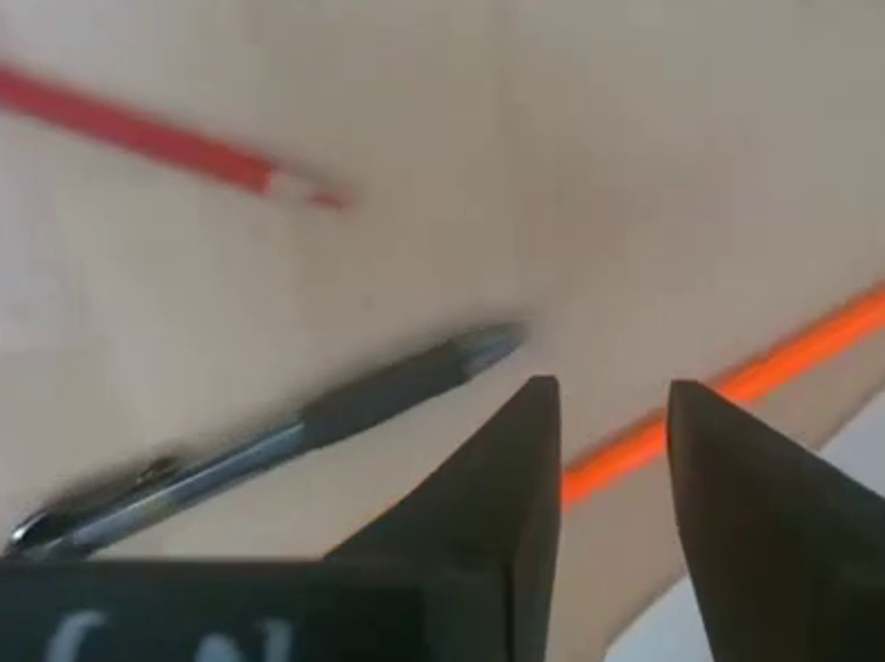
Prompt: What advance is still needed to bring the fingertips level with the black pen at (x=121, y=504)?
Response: Around 4.2 centimetres to go.

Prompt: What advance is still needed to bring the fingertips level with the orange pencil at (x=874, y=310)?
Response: Around 6.4 centimetres to go.

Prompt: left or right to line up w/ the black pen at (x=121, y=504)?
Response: Left, judging by the image.

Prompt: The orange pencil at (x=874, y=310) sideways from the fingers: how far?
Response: Just about 6.6 centimetres right.

